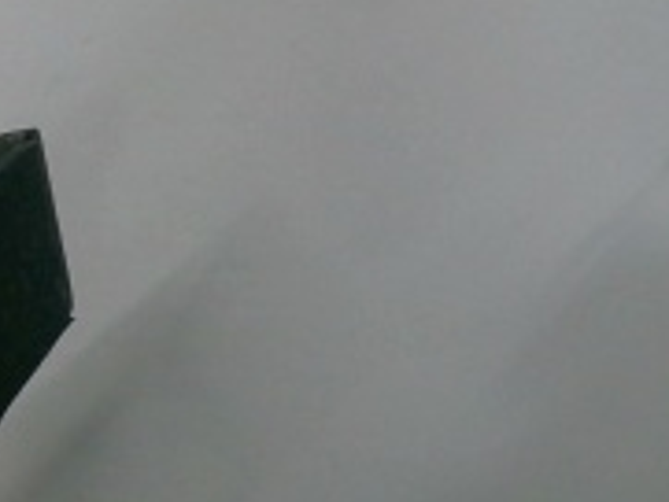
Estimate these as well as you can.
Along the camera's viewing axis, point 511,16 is 0.127 metres out.
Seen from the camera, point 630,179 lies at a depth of 0.116 metres.
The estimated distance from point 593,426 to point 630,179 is 0.037 metres.
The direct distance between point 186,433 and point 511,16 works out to 0.081 metres.
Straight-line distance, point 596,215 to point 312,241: 0.042 metres.
